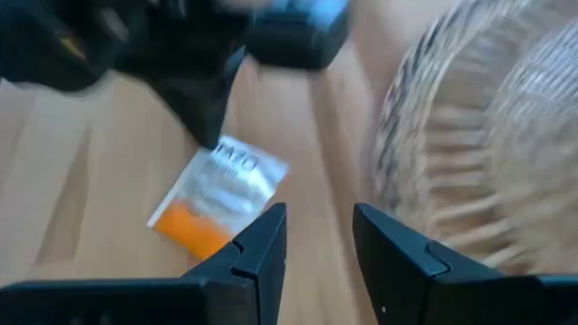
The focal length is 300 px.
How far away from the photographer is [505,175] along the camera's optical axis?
0.174 meters

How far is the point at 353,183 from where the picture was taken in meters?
0.196

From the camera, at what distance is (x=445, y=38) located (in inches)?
9.26

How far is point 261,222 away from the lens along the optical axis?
87mm

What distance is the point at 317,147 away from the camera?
0.215 m

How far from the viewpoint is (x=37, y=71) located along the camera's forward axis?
10.5 centimetres

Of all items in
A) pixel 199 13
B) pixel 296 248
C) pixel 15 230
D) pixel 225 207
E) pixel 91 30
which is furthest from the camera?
pixel 15 230

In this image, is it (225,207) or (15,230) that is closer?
(225,207)

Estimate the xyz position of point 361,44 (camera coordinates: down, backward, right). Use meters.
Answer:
(-0.099, -0.252, 0.061)

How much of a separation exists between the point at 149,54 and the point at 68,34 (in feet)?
0.207

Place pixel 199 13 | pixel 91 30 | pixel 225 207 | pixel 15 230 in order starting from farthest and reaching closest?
pixel 15 230
pixel 225 207
pixel 199 13
pixel 91 30

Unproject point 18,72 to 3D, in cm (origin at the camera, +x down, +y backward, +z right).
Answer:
(-3.2, -10.9, -9.7)

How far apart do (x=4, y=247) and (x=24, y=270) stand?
0.031 meters

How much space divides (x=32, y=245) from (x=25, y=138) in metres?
0.116

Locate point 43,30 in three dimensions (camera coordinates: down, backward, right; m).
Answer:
(-0.039, -0.089, -0.072)

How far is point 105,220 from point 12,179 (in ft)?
0.369

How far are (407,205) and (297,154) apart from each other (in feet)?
0.265

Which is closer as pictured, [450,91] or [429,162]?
[429,162]

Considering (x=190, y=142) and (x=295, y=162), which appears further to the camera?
(x=190, y=142)

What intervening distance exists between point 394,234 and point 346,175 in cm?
12.1

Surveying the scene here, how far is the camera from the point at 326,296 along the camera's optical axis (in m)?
0.168

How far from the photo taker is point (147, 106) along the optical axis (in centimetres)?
27.0

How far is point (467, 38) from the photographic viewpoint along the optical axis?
9.01 inches
